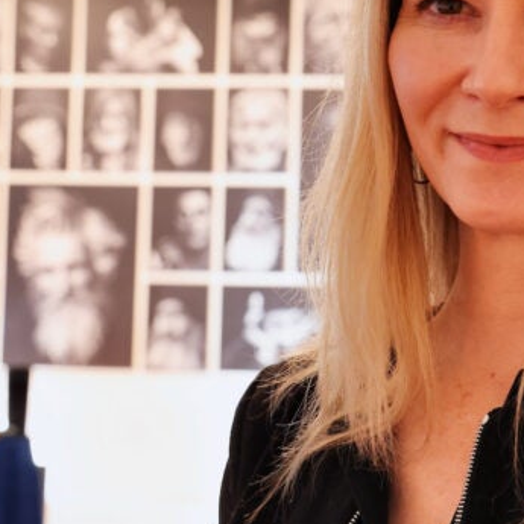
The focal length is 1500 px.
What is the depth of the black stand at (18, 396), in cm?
705.1
